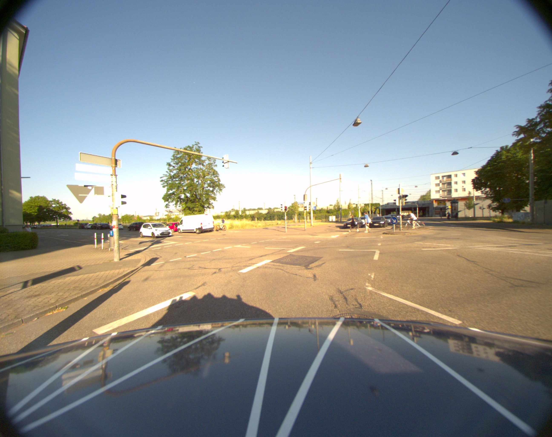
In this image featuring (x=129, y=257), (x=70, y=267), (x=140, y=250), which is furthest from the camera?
(x=140, y=250)

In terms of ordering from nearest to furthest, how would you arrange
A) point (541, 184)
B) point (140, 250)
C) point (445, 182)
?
point (140, 250)
point (541, 184)
point (445, 182)

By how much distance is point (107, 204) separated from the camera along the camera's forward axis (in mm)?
8133

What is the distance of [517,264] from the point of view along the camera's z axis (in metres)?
5.66

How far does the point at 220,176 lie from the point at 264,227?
44.5 feet

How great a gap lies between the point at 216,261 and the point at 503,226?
30.8 metres

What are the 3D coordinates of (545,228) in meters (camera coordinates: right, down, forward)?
(25.27, 0.74, 18.27)

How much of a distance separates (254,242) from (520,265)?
11.6m

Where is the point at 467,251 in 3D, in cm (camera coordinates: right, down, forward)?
(750, 121, 763)

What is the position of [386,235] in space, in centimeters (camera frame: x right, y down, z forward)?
(811, 108, 1433)

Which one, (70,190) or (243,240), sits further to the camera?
(243,240)

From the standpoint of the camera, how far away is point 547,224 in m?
19.8

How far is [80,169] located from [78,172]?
0.13m

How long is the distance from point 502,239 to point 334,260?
42.0 ft

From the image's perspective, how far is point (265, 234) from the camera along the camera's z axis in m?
20.7

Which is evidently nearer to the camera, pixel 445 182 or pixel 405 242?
pixel 405 242

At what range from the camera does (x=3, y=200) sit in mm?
13665

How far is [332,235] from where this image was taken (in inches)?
651

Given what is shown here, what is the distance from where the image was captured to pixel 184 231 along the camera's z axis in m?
26.5

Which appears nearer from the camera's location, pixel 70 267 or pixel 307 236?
pixel 70 267

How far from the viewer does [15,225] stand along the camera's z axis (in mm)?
14357

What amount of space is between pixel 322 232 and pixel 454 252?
1249 centimetres

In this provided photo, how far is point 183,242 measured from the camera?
49.5 ft
